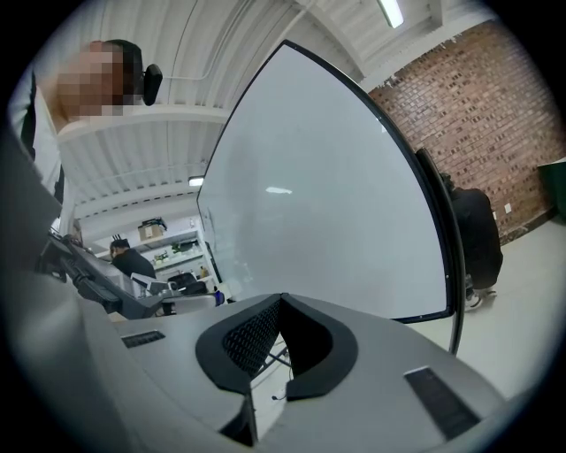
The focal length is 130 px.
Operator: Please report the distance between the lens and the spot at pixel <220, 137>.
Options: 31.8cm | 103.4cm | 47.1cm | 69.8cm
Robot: 69.8cm
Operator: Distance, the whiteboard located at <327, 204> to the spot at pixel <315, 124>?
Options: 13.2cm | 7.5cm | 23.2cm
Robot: 23.2cm
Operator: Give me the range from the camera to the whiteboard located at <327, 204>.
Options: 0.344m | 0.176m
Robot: 0.344m
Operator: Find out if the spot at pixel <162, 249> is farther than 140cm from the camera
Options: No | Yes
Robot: Yes
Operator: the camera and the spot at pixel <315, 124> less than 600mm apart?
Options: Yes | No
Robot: Yes
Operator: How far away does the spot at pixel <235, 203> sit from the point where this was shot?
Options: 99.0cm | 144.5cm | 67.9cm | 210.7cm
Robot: 67.9cm
